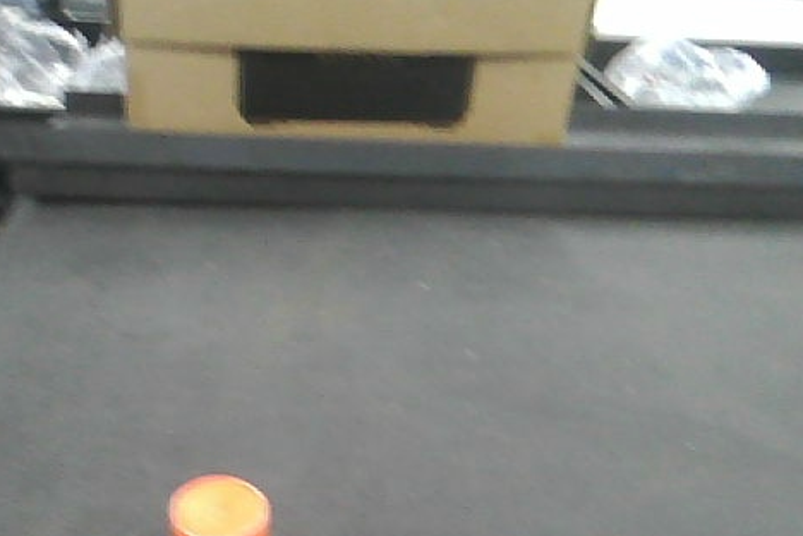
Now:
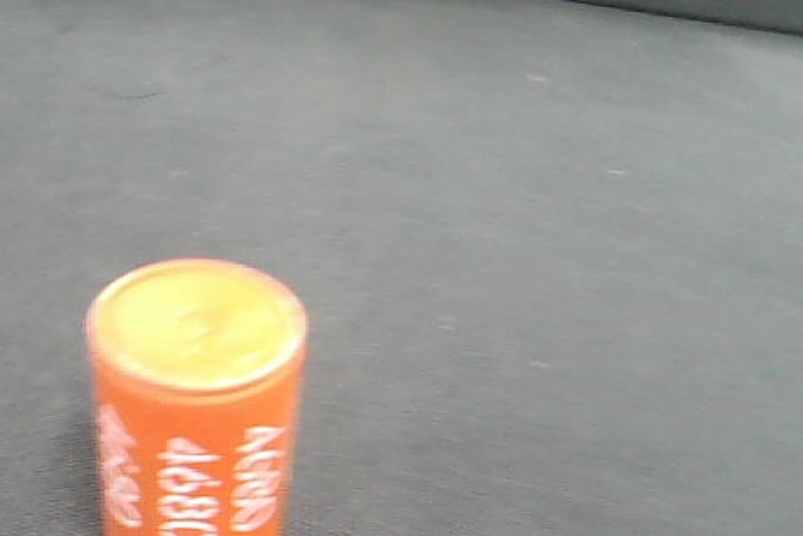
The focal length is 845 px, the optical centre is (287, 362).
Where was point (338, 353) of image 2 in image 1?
[294, 502]
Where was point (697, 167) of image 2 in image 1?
[526, 342]
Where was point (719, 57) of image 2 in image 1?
[555, 246]
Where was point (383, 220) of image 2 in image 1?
[318, 409]
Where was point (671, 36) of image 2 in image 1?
[522, 233]
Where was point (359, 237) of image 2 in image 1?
[304, 423]
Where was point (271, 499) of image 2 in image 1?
out of view
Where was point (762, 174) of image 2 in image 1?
[571, 342]
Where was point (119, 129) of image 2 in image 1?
[147, 365]
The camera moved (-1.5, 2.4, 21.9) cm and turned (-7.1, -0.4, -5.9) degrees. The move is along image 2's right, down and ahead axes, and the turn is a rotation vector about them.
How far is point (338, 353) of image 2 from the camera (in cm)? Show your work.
Same point in image 1: (294, 502)
Lens distortion: small
Corrected for the turn = (294, 502) rotated by (7.1, 0.4, 5.9) degrees = (291, 397)
Shift in x = 291 − 338 = -47 px
Pixels from centre = 291 − 287 = 4 px
Depth = (focal length × move right − pixels from centre × move ahead) ÷ shift = (845 × (-1.5) − 4 × 21.9) ÷ (-47) = (-1267.5 − 87.6) ÷ (-47) = -1355.1 ÷ (-47) = 28.8 cm
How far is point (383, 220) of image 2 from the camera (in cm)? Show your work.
Same point in image 1: (318, 409)
Lens distortion: small
Corrected for the turn = (318, 409) rotated by (7.1, 0.4, 5.9) degrees = (324, 308)
Shift in y = 308 − 220 = 88 px
Pixels from centre = 308 − 362 = -54 px
Depth = (focal length × move down − pixels from centre × move ahead) ÷ shift = (845 × 2.4 − (-54) × 21.9) ÷ 88 = (2028 − (-1182.6)) ÷ 88 = 3210.6 ÷ 88 = 36.5 cm
